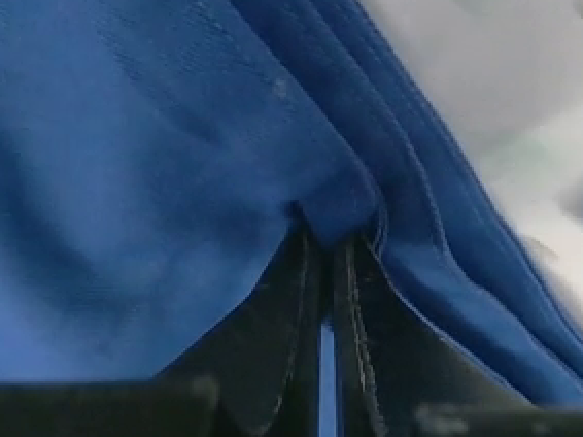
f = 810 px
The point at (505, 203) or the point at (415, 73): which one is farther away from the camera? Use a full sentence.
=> Between the point at (505, 203) and the point at (415, 73), the more distant from the lens is the point at (505, 203).
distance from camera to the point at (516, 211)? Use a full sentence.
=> From the lens, the point at (516, 211) is about 14.2 centimeters away.
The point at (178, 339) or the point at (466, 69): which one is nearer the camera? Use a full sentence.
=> Comparing the point at (178, 339) with the point at (466, 69), the nearer to the camera is the point at (466, 69).
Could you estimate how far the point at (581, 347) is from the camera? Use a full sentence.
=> The point at (581, 347) is at a depth of 16.7 centimeters.
